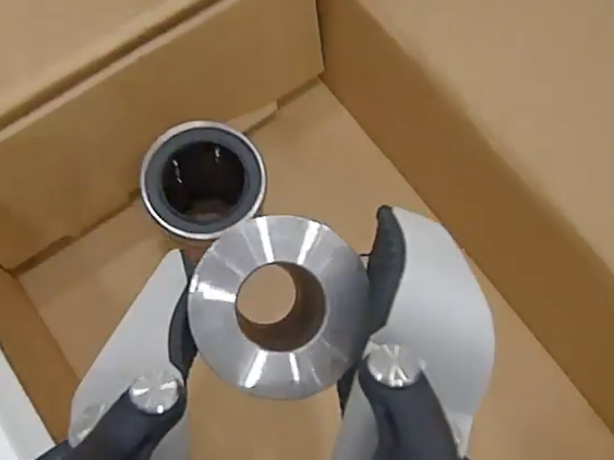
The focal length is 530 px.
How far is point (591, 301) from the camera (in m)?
0.218
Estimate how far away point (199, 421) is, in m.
0.256
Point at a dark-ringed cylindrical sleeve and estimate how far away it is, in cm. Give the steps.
Pixel: (204, 179)
Opposite edges: (147, 212), (254, 146)
Span in the image = sqrt((254 - 147)^2 + (212 - 146)^2) = 126 px
Actual span ≈ 5.1 cm
Distance from the camera = focal length * actual span / span in the image = 530 * 5.1 / 126 = 21.5 cm
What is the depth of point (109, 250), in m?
0.277
